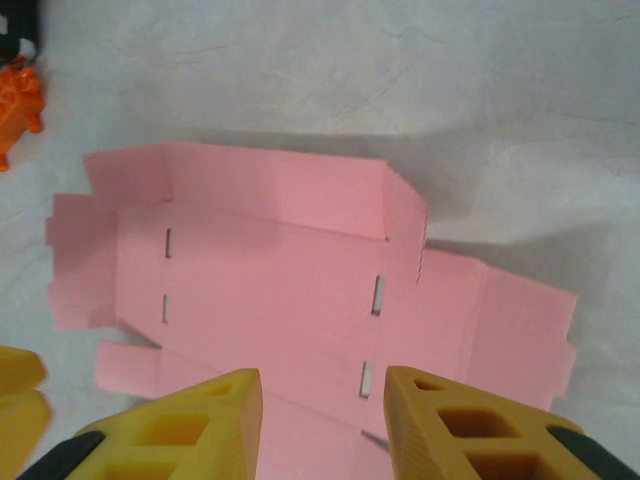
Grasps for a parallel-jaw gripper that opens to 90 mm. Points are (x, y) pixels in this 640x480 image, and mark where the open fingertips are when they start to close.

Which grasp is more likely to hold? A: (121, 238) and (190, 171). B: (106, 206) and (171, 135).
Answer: B

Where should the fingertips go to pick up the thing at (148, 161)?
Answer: [[129, 142], [140, 223]]

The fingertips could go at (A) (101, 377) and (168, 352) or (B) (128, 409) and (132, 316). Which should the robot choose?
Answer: B

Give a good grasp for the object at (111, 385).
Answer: [[126, 306], [131, 419]]

